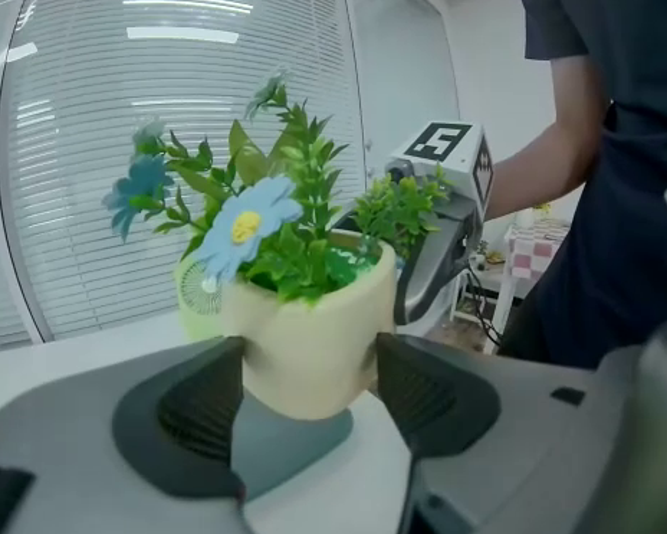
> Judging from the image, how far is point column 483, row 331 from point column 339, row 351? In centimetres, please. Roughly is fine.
150 cm
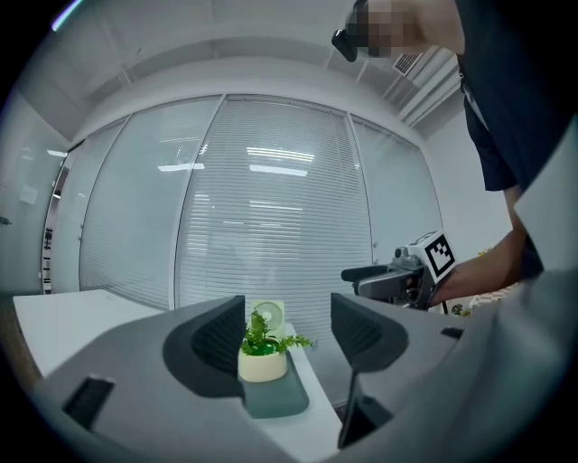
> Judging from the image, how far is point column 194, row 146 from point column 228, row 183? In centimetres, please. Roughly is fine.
35 cm
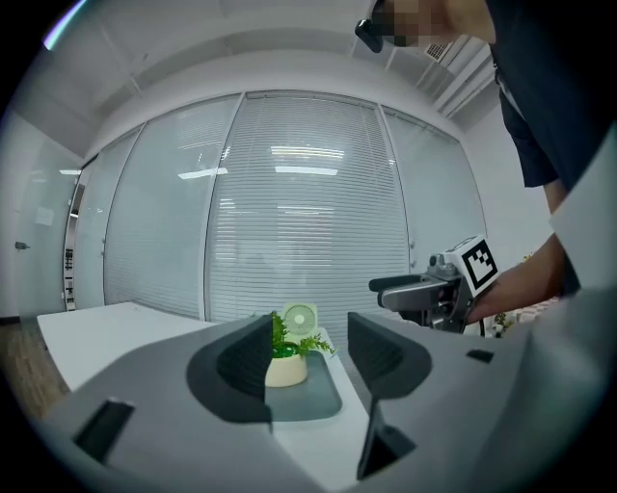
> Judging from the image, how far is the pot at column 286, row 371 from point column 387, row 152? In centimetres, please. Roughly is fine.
110 cm
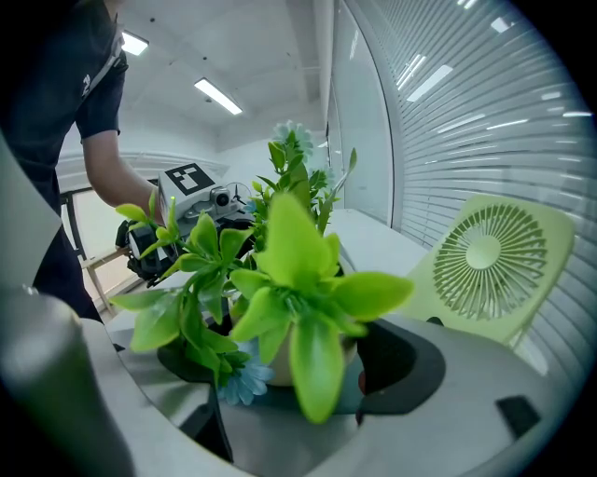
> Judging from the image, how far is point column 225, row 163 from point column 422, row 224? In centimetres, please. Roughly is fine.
413 cm
